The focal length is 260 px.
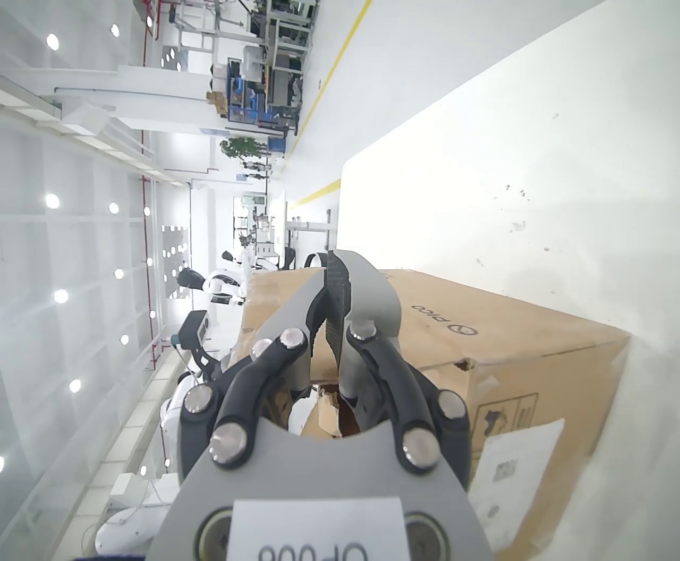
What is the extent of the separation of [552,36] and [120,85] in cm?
645.4

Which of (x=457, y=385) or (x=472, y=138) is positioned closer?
(x=457, y=385)

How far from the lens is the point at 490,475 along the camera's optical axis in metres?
0.154

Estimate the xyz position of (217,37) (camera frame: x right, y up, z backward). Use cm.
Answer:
(-215.4, 465.3, -471.2)

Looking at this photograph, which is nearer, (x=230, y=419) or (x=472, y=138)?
(x=230, y=419)

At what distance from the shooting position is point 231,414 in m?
0.063

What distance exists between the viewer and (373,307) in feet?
0.311

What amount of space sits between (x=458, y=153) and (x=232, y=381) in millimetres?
397

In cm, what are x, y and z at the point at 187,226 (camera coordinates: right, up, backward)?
(-367.9, 123.0, -665.4)

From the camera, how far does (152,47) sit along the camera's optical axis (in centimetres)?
504.9

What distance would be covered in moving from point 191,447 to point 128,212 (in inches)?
289.35

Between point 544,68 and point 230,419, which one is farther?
point 544,68

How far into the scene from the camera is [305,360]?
86 mm

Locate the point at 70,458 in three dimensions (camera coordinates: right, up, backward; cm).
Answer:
(-413.3, -298.3, -377.5)

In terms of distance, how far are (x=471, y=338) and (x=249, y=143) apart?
6.554 m

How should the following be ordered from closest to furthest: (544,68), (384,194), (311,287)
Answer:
(311,287) → (544,68) → (384,194)

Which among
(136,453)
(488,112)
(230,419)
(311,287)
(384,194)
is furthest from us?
(136,453)

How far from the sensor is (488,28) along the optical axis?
0.919 m

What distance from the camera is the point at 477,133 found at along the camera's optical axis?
310 mm

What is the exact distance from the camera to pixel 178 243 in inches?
262.06

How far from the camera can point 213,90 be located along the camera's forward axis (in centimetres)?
465.1

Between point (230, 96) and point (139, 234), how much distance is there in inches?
153.88

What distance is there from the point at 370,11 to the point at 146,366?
7.764m
